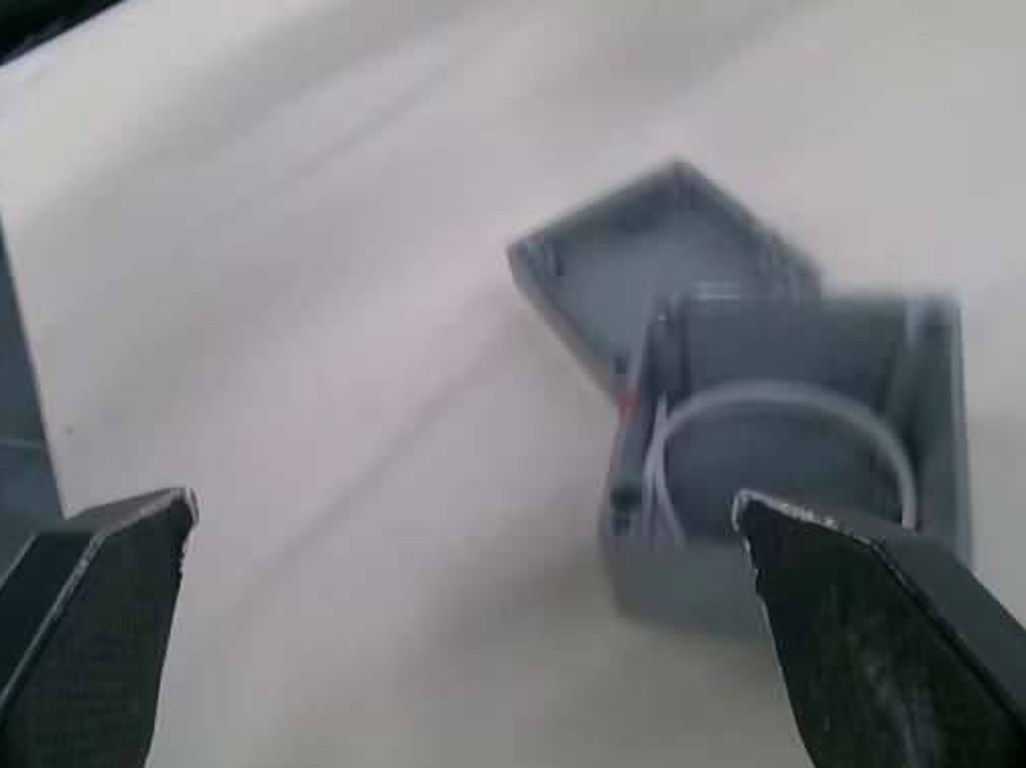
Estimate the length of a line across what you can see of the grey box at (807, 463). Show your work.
Actual size ≈ 7.4 cm
Edges: (612, 463), (966, 463)
Apparent size = 966 - 612 = 354 px
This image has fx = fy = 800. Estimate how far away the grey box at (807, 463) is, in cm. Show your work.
Distance = focal length · actual size / apparent size = 800 · 7.4 / 354 = 16.7 cm
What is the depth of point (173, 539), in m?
0.10
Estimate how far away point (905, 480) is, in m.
0.17
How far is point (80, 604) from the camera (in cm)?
6.9
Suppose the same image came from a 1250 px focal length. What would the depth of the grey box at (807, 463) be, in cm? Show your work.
Distance = focal length · actual size / apparent size = 1250 · 7.4 / 354 = 26.1 cm
